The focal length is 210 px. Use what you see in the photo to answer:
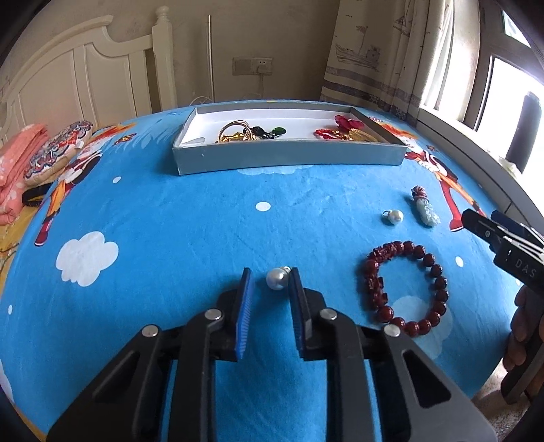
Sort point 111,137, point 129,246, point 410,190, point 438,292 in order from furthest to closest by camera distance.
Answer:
point 111,137
point 410,190
point 129,246
point 438,292

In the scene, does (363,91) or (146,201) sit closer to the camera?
(146,201)

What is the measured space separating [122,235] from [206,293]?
0.100 m

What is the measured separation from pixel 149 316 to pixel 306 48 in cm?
108.4

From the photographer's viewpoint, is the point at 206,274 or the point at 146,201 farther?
the point at 146,201

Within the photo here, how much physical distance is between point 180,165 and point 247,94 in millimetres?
836

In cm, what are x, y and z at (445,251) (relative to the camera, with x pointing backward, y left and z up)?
(-15.1, -17.2, -2.7)

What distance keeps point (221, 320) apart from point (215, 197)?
0.435 feet

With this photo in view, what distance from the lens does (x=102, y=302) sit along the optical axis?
10.9cm

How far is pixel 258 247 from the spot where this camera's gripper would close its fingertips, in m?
0.029

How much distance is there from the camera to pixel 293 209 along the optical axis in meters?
0.180

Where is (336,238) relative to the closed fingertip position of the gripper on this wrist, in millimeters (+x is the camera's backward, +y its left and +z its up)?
(-29, -52, 23)

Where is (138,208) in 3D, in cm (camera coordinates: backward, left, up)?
(-17.5, 13.0, 1.5)

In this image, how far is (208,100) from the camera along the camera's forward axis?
0.758m

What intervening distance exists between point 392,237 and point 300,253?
3.42 inches

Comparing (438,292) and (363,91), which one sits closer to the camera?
(438,292)

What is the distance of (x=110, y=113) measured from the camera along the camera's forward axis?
0.675m

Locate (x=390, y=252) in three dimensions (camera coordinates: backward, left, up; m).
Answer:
(-0.141, -0.091, -0.022)

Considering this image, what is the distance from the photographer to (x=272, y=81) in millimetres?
812

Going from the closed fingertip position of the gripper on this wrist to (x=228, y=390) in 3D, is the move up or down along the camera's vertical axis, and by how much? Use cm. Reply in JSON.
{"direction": "down", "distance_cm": 5.5}

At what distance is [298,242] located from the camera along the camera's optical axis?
0.156 meters

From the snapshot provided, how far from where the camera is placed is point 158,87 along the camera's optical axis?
2.186 feet

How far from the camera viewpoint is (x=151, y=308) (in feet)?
0.371

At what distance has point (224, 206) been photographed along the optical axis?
7.09 inches

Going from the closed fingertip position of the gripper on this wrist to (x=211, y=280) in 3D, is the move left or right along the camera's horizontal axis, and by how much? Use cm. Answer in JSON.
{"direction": "left", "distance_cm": 3.9}

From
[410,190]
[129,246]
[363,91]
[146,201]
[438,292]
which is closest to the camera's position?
[438,292]

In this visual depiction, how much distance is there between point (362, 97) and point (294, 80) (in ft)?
1.263
